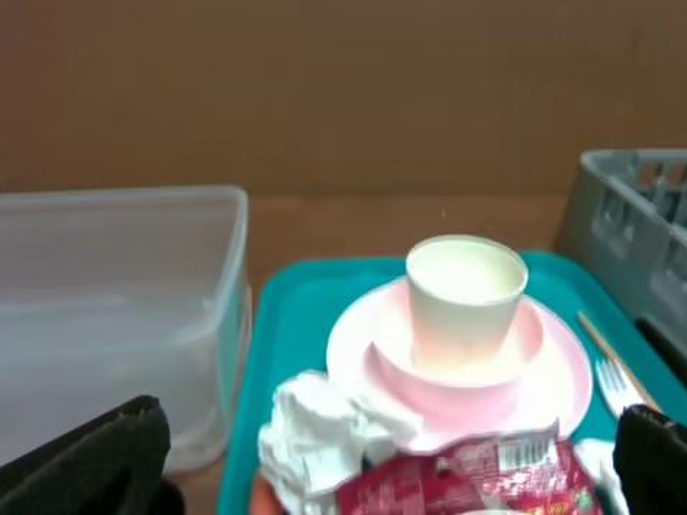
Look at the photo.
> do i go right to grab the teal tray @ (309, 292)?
no
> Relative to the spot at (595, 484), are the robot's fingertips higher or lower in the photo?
higher
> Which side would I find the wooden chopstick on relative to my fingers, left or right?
right
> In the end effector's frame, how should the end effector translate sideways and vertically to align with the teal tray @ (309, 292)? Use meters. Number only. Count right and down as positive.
(-0.077, 0.149)
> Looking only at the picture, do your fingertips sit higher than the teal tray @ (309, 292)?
no
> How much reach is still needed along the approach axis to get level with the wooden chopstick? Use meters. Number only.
0.238
